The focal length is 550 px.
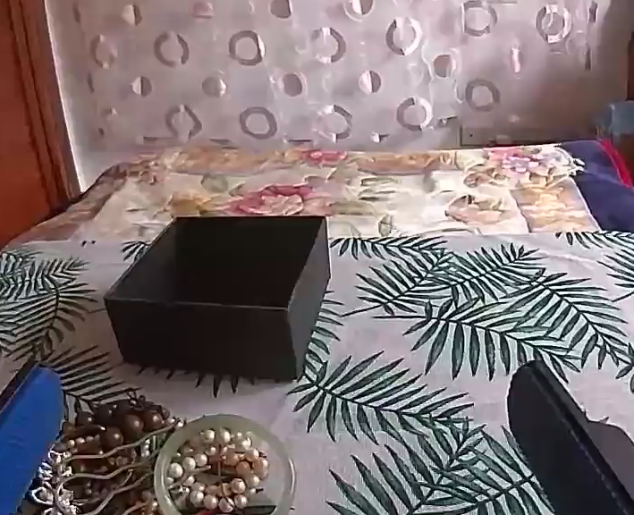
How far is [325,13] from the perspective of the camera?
2026 millimetres

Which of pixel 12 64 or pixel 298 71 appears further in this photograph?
pixel 298 71

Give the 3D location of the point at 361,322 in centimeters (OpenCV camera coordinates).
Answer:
(3.2, 4.7, 39.7)

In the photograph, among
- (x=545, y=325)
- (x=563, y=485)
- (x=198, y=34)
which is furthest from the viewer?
(x=198, y=34)

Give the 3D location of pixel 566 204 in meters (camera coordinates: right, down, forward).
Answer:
(0.576, -0.114, 1.174)

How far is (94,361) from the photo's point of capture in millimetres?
376

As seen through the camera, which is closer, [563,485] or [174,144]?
[563,485]

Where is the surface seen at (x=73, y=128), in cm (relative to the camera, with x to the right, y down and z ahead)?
(-113.1, -59.1, 233.8)

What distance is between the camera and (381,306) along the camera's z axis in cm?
41.3

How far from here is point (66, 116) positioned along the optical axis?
231.2 cm

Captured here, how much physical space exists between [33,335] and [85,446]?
17.1cm

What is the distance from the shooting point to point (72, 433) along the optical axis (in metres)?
0.294

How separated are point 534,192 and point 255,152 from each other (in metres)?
0.840

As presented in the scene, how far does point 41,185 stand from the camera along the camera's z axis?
1.391 meters

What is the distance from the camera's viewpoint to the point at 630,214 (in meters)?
1.092

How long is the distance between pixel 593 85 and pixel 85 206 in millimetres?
1958

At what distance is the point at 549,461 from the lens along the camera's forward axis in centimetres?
9.1

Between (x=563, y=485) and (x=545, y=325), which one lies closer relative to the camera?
(x=563, y=485)

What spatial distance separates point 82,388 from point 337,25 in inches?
78.11

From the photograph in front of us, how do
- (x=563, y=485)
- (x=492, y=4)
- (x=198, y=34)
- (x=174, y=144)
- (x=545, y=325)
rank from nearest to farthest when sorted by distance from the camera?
1. (x=563, y=485)
2. (x=545, y=325)
3. (x=492, y=4)
4. (x=198, y=34)
5. (x=174, y=144)

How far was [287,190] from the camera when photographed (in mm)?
1393

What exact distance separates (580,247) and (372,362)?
0.233 meters

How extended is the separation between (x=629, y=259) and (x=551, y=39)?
6.133 ft
